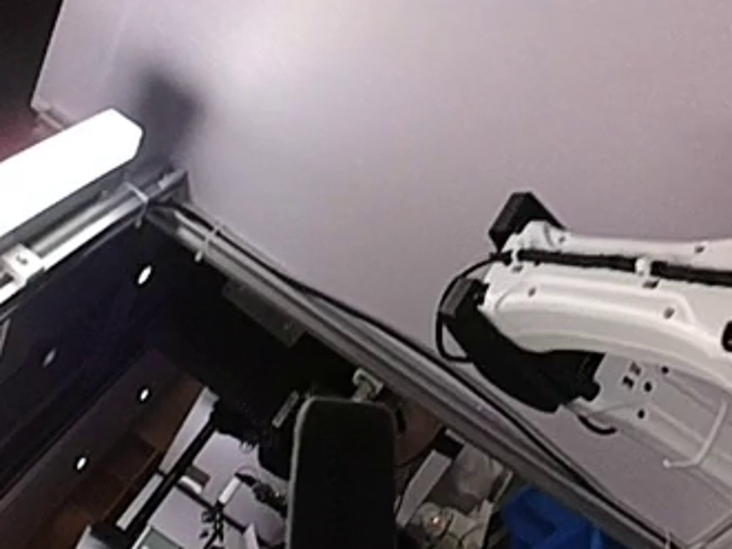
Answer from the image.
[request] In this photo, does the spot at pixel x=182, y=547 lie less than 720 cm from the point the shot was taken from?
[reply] Yes.
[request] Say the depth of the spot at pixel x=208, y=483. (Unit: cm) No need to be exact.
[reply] 389 cm from the camera.
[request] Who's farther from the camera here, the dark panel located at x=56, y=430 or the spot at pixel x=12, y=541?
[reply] the dark panel located at x=56, y=430
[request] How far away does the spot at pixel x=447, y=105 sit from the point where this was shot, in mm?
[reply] Somewhere near 663 mm.
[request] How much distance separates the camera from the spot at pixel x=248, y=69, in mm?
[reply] I'd estimate 702 mm.
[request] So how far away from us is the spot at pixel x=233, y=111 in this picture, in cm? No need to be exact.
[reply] Close to 73 cm.
